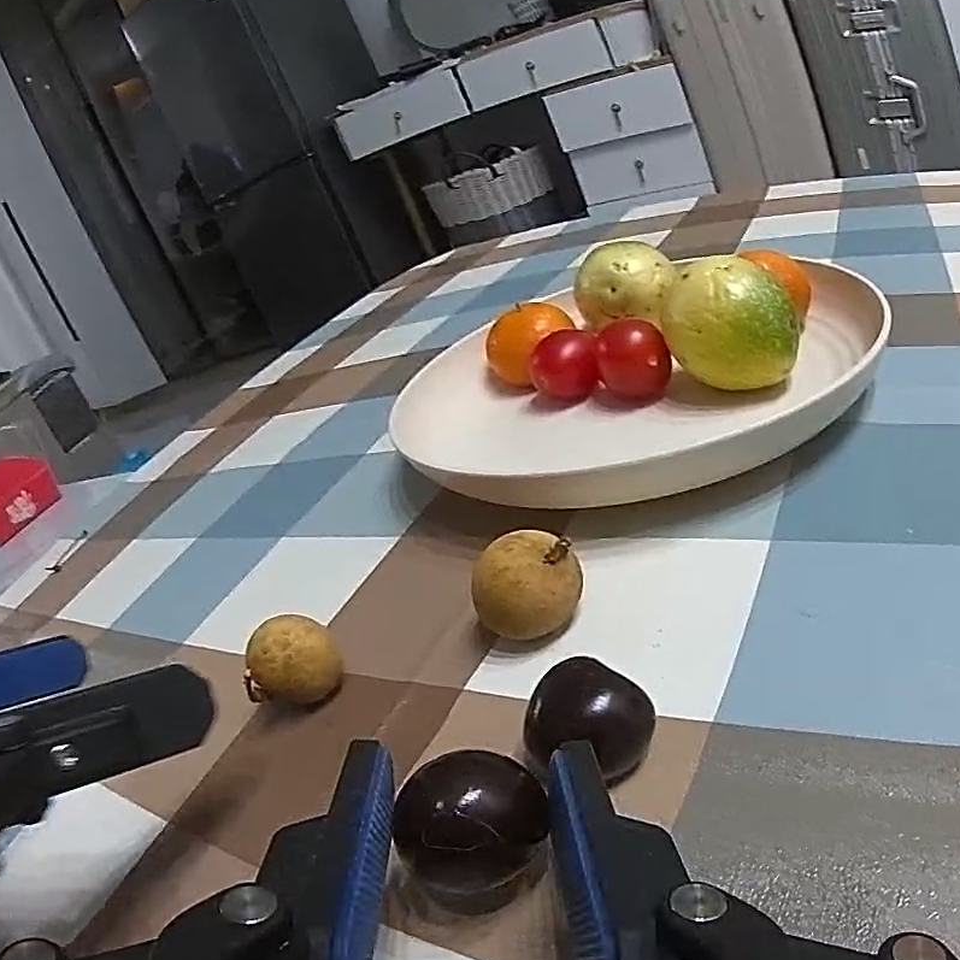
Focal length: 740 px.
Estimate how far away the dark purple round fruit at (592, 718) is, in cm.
15.0
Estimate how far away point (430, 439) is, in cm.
29.2
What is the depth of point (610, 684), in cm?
14.5
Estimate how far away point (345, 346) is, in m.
0.541
